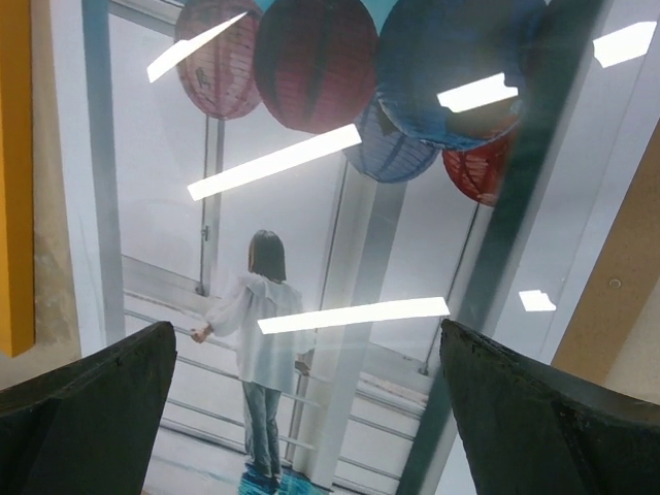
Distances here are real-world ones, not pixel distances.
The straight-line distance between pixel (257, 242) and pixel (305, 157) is 5.8cm.
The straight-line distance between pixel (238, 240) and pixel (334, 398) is 10.9cm.
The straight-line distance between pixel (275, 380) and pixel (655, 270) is 20.4cm.
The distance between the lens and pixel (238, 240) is 25.3cm.
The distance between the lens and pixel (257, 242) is 24.9cm.
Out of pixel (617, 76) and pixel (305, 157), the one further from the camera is pixel (305, 157).
